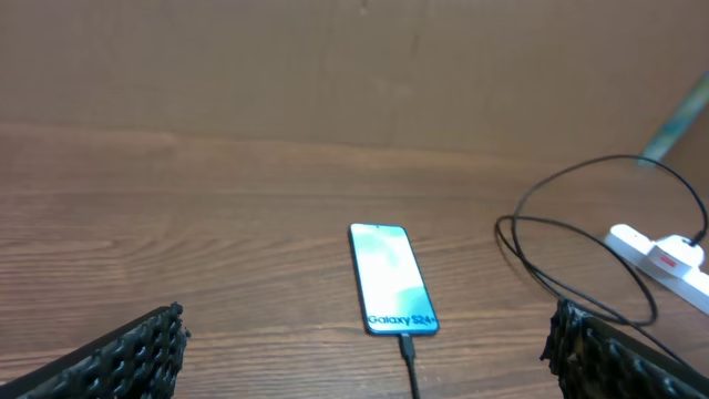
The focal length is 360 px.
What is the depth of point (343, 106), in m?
0.628
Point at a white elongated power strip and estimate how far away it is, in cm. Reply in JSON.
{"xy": [666, 258], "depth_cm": 48.7}
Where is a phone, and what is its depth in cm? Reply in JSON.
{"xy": [397, 306], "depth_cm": 37.1}
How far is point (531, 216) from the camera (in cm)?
58.7
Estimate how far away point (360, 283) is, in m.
0.387
